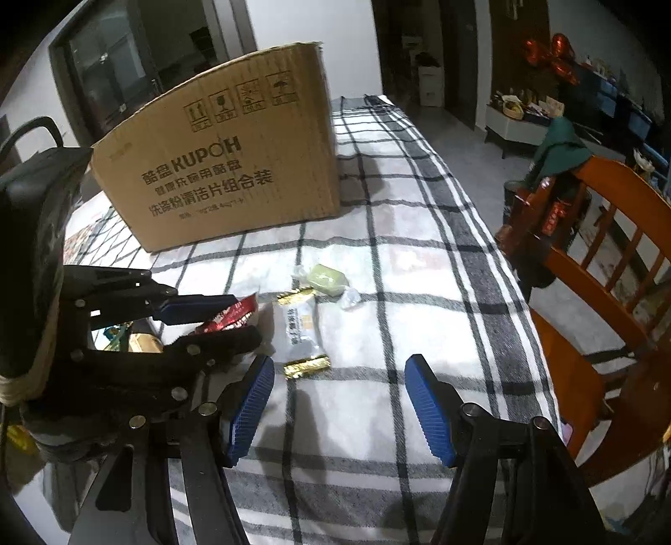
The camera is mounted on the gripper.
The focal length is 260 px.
the pale green candy span across: 17 mm
length estimate for the pale green candy: 27 mm
the pale green candy @ (329, 281) → the large cardboard box @ (234, 150) length: 122 mm
